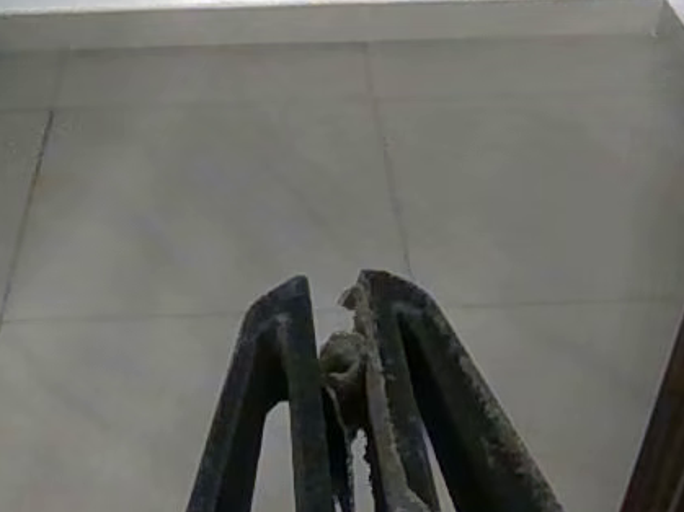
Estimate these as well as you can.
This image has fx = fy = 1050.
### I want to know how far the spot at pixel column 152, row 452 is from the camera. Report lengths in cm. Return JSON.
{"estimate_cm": 118.3}

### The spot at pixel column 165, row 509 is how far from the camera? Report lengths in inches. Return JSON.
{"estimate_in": 44.1}

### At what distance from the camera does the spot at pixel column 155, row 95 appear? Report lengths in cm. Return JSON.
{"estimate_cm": 172.5}

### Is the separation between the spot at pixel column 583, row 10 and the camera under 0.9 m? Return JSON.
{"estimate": false}

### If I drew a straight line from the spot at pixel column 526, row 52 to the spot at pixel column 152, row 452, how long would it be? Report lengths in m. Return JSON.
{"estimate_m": 1.034}

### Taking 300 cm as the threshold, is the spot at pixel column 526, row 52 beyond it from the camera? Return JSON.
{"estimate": false}

